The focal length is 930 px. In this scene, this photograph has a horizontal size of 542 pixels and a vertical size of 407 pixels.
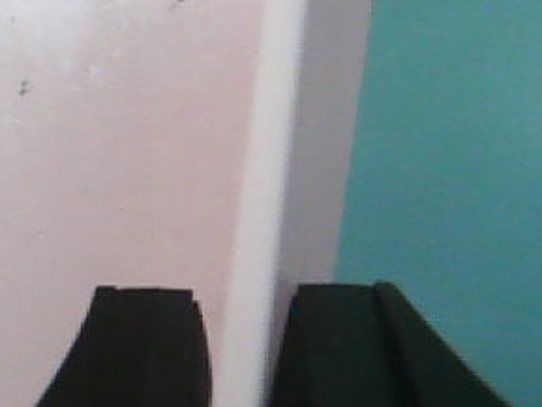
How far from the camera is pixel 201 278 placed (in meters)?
0.189

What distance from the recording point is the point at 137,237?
0.197 m

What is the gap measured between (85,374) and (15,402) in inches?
4.31

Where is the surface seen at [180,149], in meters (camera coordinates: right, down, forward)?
(-0.019, -0.011, 0.196)

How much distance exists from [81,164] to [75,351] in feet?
0.344

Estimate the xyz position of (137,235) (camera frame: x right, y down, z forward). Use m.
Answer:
(-0.028, 0.007, 0.197)

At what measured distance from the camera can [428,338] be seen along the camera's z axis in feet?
0.335

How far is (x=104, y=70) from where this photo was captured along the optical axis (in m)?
0.200

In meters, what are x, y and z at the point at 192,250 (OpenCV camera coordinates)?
(-0.016, 0.010, 0.193)

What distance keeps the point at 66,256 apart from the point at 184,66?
47 mm

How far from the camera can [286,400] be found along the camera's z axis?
0.103 meters

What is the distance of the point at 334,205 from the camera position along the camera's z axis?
0.161 meters

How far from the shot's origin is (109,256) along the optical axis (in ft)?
0.649

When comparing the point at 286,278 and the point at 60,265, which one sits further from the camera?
the point at 60,265

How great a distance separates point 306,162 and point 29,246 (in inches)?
3.80

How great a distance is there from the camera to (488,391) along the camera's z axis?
0.301 ft

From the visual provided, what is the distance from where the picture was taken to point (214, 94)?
0.195 metres
